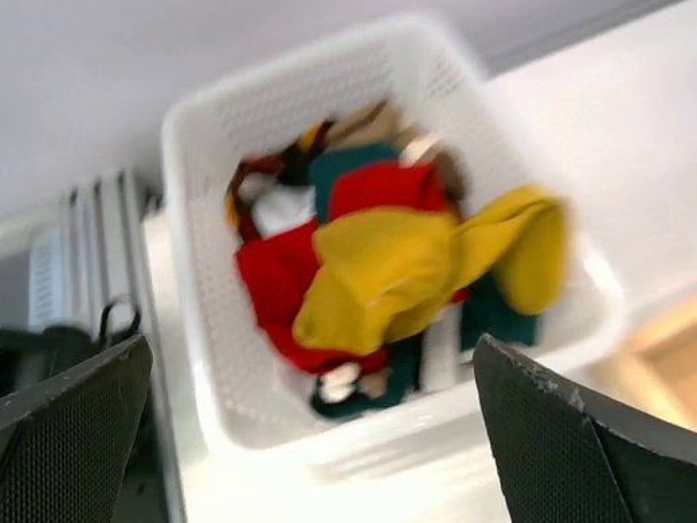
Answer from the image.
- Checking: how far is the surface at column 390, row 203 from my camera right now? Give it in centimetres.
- 40.7 cm.
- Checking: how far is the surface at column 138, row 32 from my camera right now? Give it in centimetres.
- 47.6 cm.
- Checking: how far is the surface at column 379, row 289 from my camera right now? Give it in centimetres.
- 29.3 cm.
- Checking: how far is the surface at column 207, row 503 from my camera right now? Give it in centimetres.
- 39.0 cm.
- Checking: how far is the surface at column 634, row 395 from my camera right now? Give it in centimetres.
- 33.2 cm.
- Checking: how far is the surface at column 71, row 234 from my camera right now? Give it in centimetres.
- 55.5 cm.
